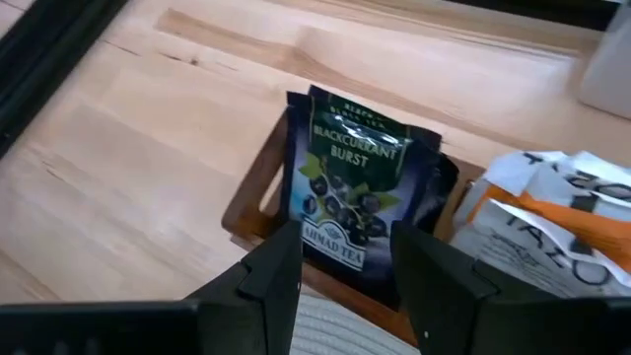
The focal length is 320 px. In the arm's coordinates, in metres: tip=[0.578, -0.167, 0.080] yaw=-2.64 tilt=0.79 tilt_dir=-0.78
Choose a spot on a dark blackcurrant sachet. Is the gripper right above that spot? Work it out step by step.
Dark blackcurrant sachet: pixel (355, 187)
Going straight down, the gripper lands at: (361, 245)
Gap right in the picture ≈ 0.001 m
Gap up in the picture ≈ 0.020 m
Picture right, in the arm's axes = (cos(yaw), sin(yaw)) = (cos(-2.64), sin(-2.64)) = (-0.877, -0.481)
Picture up, in the arm's axes = (-sin(yaw), cos(yaw)) = (0.481, -0.877)
Move = gap right × picture right + gap up × picture up = 0.001 × (-0.877, -0.481) + 0.020 × (0.481, -0.877) = (0.009, -0.018) m
Goal = tip + move = (0.578, -0.167) + (0.009, -0.018) = (0.587, -0.185) m
Length of the move = √(0.009² + (-0.018)²) = 0.02012 m
Lined up (within 0.02 m)? 0.02012 ≥ 0.02, so no
